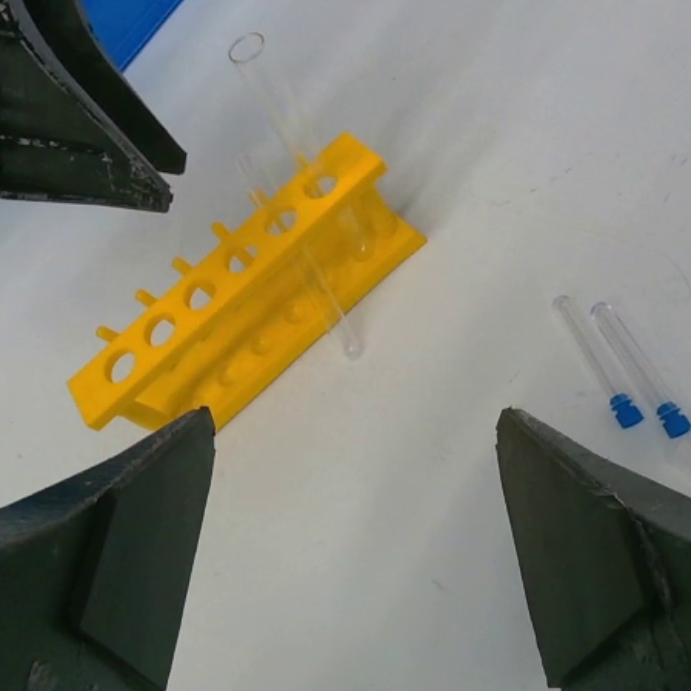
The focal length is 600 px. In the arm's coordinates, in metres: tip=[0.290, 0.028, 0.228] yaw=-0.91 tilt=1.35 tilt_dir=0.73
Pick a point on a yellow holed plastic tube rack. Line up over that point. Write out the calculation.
Yellow holed plastic tube rack: at (251, 333)
Where the gripper would land: (477, 543)
Error right in the image ≈ -0.140 m
Error up in the image ≈ 0.144 m
Image right, in the arm's axes = (cos(yaw), sin(yaw)) = (cos(-0.91), sin(-0.91)) = (0.614, -0.790)
Image up, in the arm's axes = (-sin(yaw), cos(yaw)) = (0.790, 0.614)
Move = error right × image right + error up × image up = -0.140 × (0.614, -0.790) + 0.144 × (0.790, 0.614) = (0.028, 0.199) m
Target = tip + move = (0.290, 0.028) + (0.028, 0.199) = (0.318, 0.227) m
Distance to move = √(0.028² + 0.199²) = 0.201 m
Lined up to begin with (within 0.02 m)? 0.201 ≥ 0.02, so no
